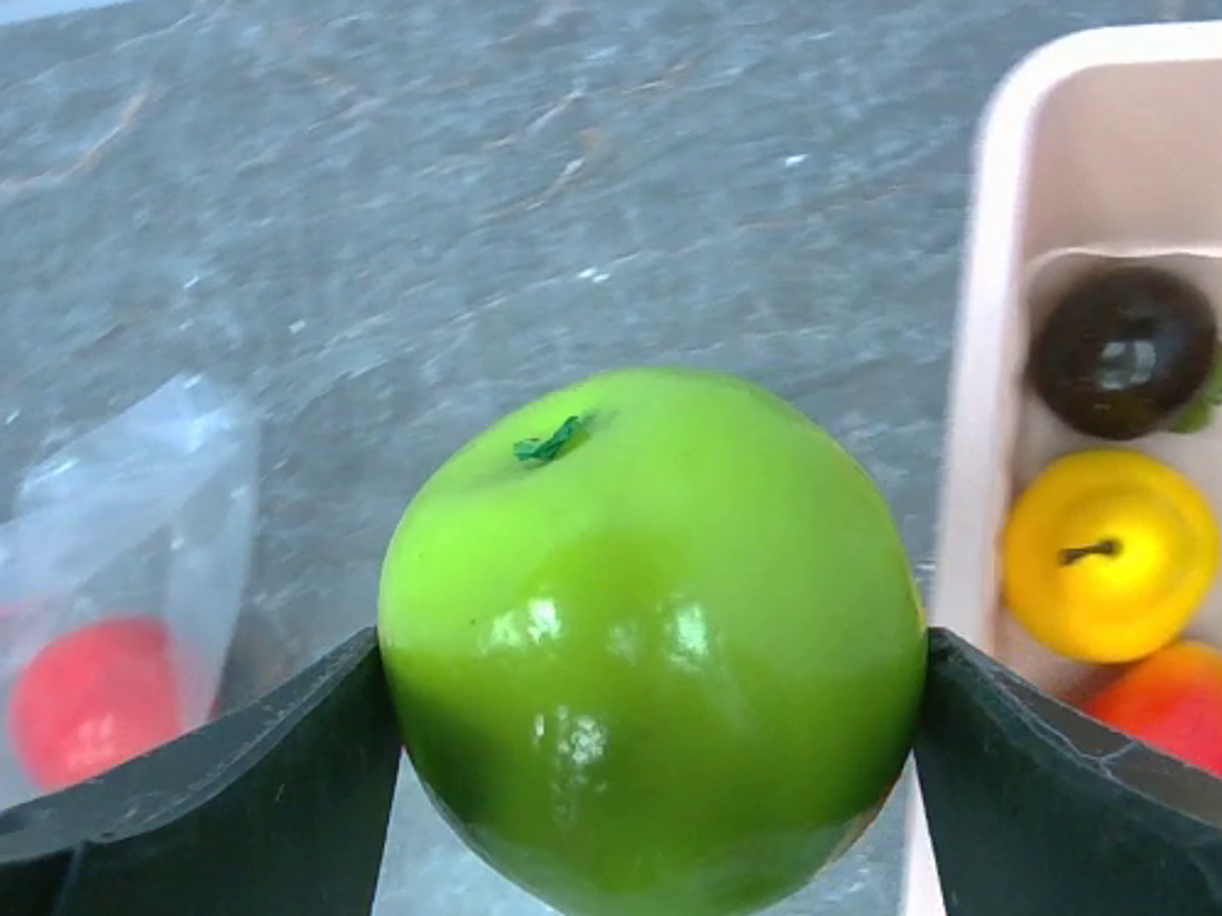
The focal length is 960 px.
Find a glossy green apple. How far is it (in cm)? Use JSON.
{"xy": [650, 606], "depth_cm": 10.8}
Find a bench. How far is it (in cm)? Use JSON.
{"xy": [503, 162], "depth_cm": 48.5}
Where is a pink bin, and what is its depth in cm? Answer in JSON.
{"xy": [983, 383], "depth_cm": 25.5}
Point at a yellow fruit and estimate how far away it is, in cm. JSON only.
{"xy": [1110, 557], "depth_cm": 29.8}
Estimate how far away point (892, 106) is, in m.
0.435
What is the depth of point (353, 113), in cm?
51.7
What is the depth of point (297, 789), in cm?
10.2
